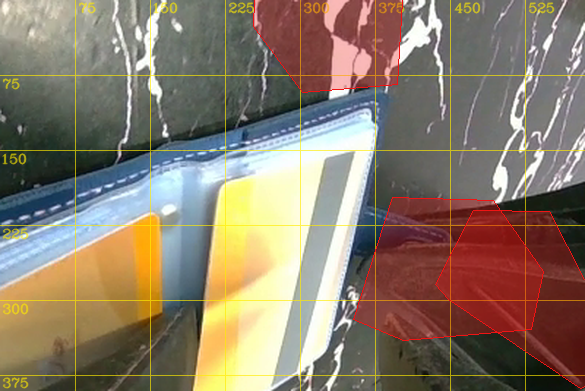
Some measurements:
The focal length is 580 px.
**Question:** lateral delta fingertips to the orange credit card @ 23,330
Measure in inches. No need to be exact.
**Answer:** 2 inches left.

